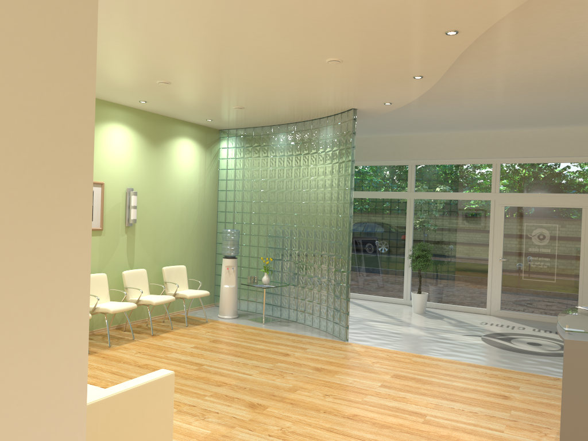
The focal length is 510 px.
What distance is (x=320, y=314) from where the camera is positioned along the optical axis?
26.3 ft

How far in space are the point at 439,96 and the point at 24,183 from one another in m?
6.08

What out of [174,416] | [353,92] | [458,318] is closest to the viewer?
[174,416]

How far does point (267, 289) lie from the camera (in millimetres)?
8999

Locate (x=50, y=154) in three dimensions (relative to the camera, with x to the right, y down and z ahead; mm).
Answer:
(-1002, -271, 2097)

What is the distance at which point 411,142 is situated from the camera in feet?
34.2

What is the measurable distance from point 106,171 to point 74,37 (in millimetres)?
5508

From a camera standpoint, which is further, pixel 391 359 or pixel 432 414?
pixel 391 359

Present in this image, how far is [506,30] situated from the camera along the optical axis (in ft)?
14.7

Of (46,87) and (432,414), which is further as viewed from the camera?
(432,414)

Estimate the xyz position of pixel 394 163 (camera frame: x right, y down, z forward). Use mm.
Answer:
(2117, -1188, 10697)

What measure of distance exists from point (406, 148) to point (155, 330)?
6.09 meters

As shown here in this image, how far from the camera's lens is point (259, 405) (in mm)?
4830

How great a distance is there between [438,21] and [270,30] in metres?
1.36

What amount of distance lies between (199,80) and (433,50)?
2736 mm

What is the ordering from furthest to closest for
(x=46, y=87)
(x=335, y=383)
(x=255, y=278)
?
(x=255, y=278), (x=335, y=383), (x=46, y=87)

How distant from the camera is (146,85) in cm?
635

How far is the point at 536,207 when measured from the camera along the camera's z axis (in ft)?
30.9

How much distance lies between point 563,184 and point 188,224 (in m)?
6.75

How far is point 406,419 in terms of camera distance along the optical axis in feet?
15.1

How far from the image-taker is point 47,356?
83.4 inches

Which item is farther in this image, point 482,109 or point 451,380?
point 482,109

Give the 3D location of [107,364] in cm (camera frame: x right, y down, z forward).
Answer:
(-215, 167, 589)
